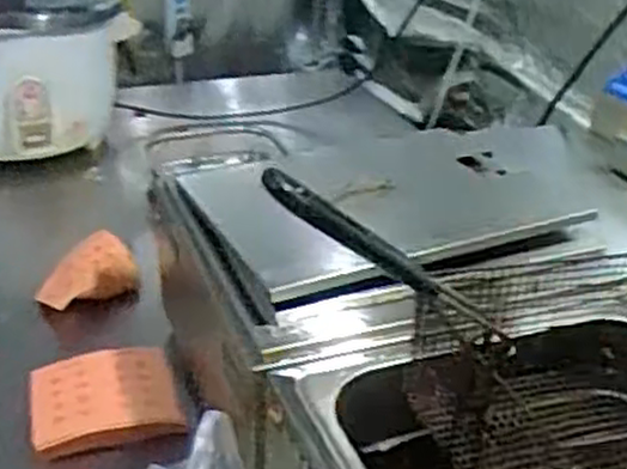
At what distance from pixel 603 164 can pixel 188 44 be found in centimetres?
122.9

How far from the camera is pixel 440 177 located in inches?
38.69

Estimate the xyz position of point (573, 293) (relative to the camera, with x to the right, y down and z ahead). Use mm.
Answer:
(225, 51, 768)

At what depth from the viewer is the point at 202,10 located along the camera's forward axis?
235.2 cm

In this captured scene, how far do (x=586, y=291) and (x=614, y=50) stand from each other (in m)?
0.55

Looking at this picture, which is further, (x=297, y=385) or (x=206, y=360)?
(x=206, y=360)

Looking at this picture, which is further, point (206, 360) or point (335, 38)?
point (335, 38)

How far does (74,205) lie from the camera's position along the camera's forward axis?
1.44 metres

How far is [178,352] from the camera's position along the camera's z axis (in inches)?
40.28

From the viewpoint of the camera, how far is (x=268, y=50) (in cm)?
233.1

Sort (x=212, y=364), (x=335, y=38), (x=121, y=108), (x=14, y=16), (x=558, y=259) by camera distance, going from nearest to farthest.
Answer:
(x=558, y=259)
(x=212, y=364)
(x=14, y=16)
(x=121, y=108)
(x=335, y=38)

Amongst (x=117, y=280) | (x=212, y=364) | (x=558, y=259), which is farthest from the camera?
(x=117, y=280)

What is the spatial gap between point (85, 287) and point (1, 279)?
336 mm

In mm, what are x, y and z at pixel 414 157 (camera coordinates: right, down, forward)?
(114, -87, 991)

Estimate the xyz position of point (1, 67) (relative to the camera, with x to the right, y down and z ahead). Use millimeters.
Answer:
(-473, -253, 1328)

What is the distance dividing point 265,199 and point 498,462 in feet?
1.25

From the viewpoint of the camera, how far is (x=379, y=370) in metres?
0.69

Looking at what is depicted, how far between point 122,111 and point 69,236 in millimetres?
282

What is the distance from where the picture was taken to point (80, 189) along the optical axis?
1455mm

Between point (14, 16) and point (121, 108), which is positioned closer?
point (14, 16)

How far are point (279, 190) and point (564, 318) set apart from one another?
413 mm

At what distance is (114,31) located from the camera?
1.38 meters

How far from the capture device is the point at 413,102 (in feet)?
6.23
